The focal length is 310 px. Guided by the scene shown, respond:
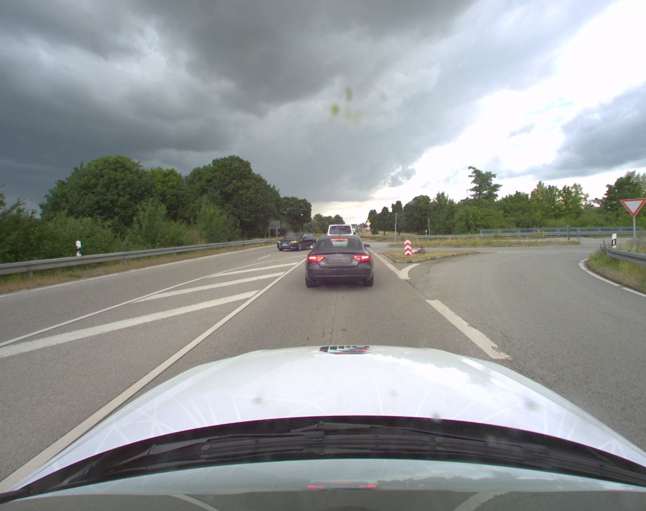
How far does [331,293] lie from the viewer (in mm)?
7502

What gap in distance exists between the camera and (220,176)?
40.1m

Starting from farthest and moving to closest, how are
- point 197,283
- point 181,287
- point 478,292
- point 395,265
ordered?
point 395,265 > point 197,283 > point 181,287 > point 478,292

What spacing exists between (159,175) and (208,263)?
34.8 m

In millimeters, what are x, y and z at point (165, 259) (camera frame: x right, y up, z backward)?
(-7988, -164, -16308)

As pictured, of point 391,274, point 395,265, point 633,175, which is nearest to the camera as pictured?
point 391,274

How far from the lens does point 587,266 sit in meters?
11.9

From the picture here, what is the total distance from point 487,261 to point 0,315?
52.2 feet

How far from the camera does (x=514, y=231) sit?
1429 inches

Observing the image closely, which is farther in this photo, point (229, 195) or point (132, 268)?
point (229, 195)

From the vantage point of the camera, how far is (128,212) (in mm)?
32488

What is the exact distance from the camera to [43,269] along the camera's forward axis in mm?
10512

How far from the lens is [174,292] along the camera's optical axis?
26.9 feet

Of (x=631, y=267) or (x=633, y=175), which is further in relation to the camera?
(x=633, y=175)

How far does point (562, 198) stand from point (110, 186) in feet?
203

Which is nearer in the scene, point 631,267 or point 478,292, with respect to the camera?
point 478,292

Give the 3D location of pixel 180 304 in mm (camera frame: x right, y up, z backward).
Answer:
(-3004, -1014, -6854)

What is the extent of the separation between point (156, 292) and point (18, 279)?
197 inches

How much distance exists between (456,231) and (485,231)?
428 centimetres

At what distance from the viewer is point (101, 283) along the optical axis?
32.9 ft

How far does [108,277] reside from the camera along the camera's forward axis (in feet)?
37.9

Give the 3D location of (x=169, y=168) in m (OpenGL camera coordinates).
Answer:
(-22.43, 12.77, -45.72)

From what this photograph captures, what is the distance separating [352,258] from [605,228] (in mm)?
42047
